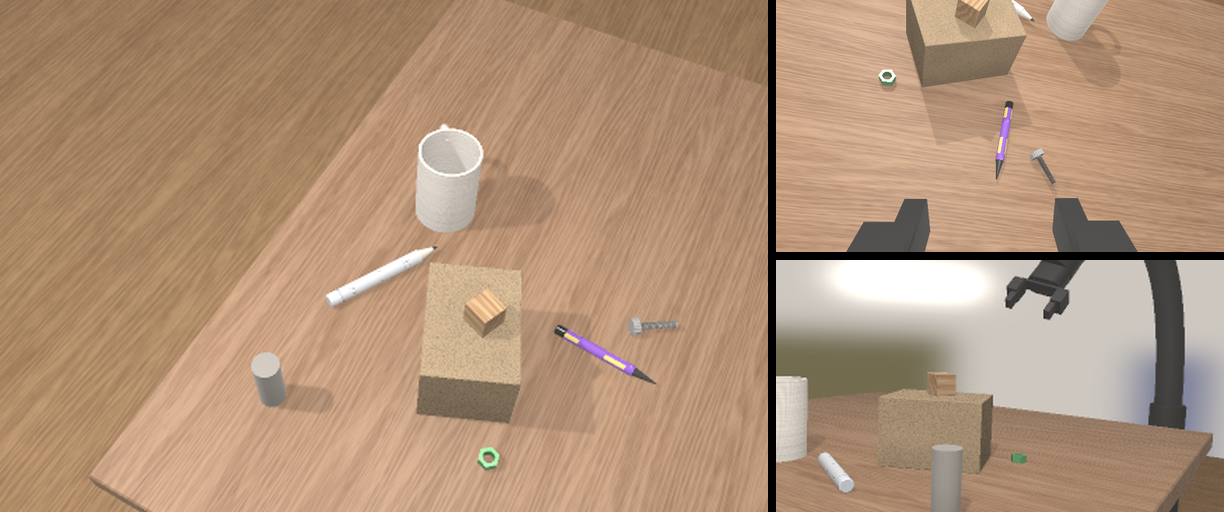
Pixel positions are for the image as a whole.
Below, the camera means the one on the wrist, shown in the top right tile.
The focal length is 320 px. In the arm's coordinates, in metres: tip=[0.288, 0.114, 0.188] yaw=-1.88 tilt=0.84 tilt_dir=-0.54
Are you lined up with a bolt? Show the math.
Bolt: at (1042, 163)
Spot straight below the gripper: (945, 248)
Offset right in the image ≈ 0.126 m
Offset up in the image ≈ 0.109 m
Image right, in the arm's axes = (cos(yaw), sin(yaw)) = (cos(-1.88), sin(-1.88)) = (-0.304, -0.953)
Image up, in the arm's axes = (-sin(yaw), cos(yaw)) = (0.953, -0.304)
Move = offset right × image right + offset up × image up = 0.126 × (-0.304, -0.953) + 0.109 × (0.953, -0.304) = (0.066, -0.153) m
Target = tip + move = (0.288, 0.114) + (0.066, -0.153) = (0.354, -0.039) m
Distance to move = √(0.066² + (-0.153)²) = 0.167 m
Lined up (within 0.02 m)? 0.167 ≥ 0.02, so no
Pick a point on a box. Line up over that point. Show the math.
Box: at (957, 40)
Spot straight below the gripper: (945, 248)
Offset right in the image ≈ -0.006 m, ignoring height (the point only appears right of the landing spot because of the viewpoint)
Offset up in the image ≈ 0.229 m
Image right, in the arm's axes = (cos(yaw), sin(yaw)) = (cos(-1.88), sin(-1.88)) = (-0.304, -0.953)
Image up, in the arm's axes = (-sin(yaw), cos(yaw)) = (0.953, -0.304)
Move = offset right × image right + offset up × image up = -0.006 × (-0.304, -0.953) + 0.229 × (0.953, -0.304) = (0.220, -0.064) m
Target = tip + move = (0.288, 0.114) + (0.220, -0.064) = (0.508, 0.050) m
Distance to move = √(0.220² + (-0.064)²) = 0.229 m
Already lined up (within 0.02 m)? 0.229 ≥ 0.02, so no
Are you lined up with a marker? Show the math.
Marker: at (1003, 136)
Spot straight below the gripper: (945, 248)
Offset right in the image ≈ 0.072 m
Offset up in the image ≈ 0.146 m
Image right, in the arm's axes = (cos(yaw), sin(yaw)) = (cos(-1.88), sin(-1.88)) = (-0.304, -0.953)
Image up, in the arm's axes = (-sin(yaw), cos(yaw)) = (0.953, -0.304)
Move = offset right × image right + offset up × image up = 0.072 × (-0.304, -0.953) + 0.146 × (0.953, -0.304) = (0.117, -0.113) m
Target = tip + move = (0.288, 0.114) + (0.117, -0.113) = (0.405, 0.001) m
Distance to move = √(0.117² + (-0.113)²) = 0.163 m
Lined up (within 0.02 m)? 0.163 ≥ 0.02, so no
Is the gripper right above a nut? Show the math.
Nut: at (887, 73)
Spot straight below the gripper: (945, 248)
Offset right in the image ≈ -0.090 m
Offset up in the image ≈ 0.226 m
Image right, in the arm's axes = (cos(yaw), sin(yaw)) = (cos(-1.88), sin(-1.88)) = (-0.304, -0.953)
Image up, in the arm's axes = (-sin(yaw), cos(yaw)) = (0.953, -0.304)
Move = offset right × image right + offset up × image up = -0.090 × (-0.304, -0.953) + 0.226 × (0.953, -0.304) = (0.243, 0.017) m
Target = tip + move = (0.288, 0.114) + (0.243, 0.017) = (0.531, 0.131) m
Distance to move = √(0.243² + 0.017²) = 0.244 m
Lined up (within 0.02 m)? 0.244 ≥ 0.02, so no
